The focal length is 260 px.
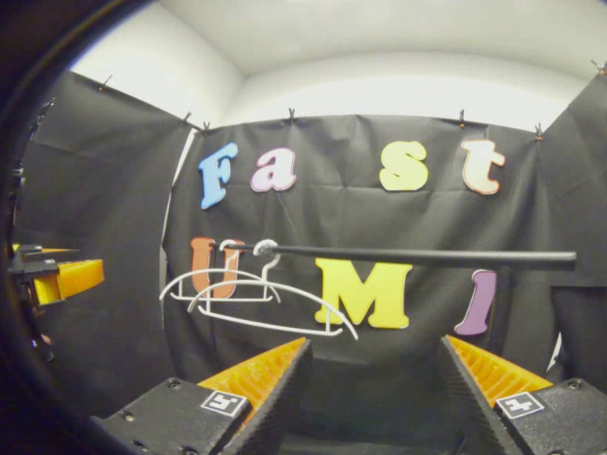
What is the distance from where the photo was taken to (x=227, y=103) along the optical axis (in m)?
2.04

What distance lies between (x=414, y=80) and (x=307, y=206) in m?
1.39

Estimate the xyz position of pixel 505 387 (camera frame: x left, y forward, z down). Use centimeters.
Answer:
(-8.5, 6.4, 8.6)

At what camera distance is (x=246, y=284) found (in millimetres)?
1009

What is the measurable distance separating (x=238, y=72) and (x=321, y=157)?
1.87 m

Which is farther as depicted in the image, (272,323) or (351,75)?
(351,75)

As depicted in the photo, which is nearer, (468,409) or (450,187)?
(468,409)

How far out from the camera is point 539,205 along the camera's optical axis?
0.69 m

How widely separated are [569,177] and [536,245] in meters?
0.35

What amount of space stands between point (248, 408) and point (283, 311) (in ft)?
2.99

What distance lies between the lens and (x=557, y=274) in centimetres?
53.4

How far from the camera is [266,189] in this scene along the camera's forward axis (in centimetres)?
107.7

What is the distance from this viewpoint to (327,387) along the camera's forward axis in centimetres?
83.3

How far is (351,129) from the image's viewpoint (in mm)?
1043

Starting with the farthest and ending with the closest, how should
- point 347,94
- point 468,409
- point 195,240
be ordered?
point 347,94, point 195,240, point 468,409

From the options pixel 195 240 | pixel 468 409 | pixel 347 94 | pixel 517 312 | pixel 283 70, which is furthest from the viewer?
pixel 283 70

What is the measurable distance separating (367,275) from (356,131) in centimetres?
70.5

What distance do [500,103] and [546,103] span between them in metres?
0.44

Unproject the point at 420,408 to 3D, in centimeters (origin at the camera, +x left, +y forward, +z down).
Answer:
(-41.3, 70.3, 85.9)

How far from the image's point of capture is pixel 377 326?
817mm

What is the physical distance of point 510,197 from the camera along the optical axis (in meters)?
0.75

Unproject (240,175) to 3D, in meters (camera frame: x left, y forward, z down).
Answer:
(0.303, 1.131, -0.271)

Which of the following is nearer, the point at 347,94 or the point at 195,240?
the point at 195,240
